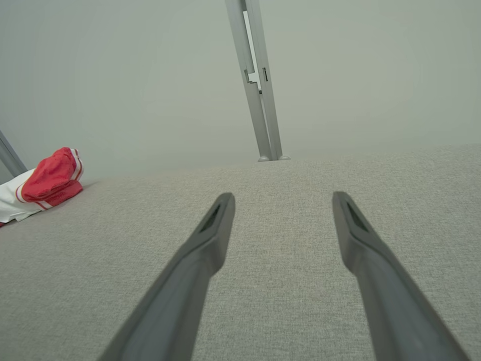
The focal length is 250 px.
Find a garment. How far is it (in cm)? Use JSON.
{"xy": [39, 189], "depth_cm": 42.4}
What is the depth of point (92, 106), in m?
0.783
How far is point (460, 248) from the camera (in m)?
0.233
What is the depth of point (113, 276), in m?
0.272
